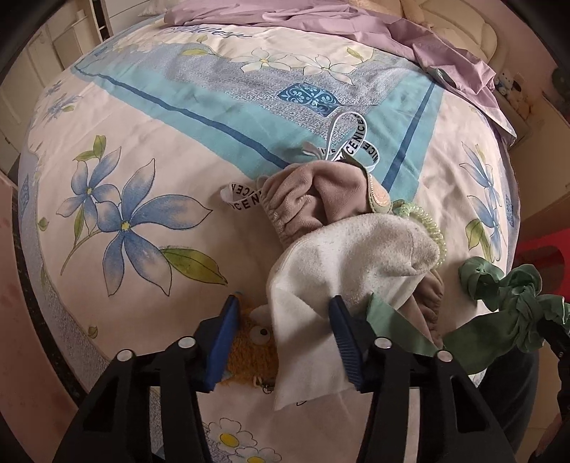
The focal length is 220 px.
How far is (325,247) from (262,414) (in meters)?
0.130

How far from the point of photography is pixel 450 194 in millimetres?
204

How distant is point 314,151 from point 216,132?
10.4 centimetres

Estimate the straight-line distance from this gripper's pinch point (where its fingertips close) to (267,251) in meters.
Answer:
0.047

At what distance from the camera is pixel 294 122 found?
8.39 inches

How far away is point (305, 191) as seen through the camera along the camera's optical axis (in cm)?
12.3

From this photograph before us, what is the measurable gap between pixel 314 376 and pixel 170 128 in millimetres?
267

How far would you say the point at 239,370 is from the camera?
0.115 metres

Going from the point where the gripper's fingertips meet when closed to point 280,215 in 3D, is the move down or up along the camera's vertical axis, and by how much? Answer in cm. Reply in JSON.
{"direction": "up", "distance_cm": 5.2}

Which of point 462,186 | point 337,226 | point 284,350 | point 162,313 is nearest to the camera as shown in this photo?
point 284,350

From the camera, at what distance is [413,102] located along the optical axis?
28.0 centimetres

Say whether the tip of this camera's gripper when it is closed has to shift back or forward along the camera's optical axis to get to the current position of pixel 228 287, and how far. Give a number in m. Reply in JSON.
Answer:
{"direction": "forward", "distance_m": 0.024}

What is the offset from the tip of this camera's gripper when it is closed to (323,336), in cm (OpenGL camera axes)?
(2.0, -1.2, 2.6)

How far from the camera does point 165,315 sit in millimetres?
143

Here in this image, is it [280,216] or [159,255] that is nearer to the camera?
[280,216]

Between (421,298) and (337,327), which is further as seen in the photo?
(421,298)

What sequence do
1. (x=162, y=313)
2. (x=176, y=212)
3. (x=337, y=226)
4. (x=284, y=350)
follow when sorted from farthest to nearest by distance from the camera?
1. (x=176, y=212)
2. (x=162, y=313)
3. (x=337, y=226)
4. (x=284, y=350)

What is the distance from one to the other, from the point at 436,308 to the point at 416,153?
19.4 centimetres

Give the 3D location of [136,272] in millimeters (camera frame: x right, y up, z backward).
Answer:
(-121, -22, -150)

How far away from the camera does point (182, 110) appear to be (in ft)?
0.692

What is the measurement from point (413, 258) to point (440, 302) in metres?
0.055

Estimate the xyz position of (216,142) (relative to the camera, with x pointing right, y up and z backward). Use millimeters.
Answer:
(-66, 100, -189)

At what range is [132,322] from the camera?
0.138 m

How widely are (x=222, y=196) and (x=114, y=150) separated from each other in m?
0.168

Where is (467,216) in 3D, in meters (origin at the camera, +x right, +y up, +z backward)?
(0.212, 0.034, -0.189)

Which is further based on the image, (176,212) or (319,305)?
(176,212)

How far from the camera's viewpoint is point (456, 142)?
24.3cm
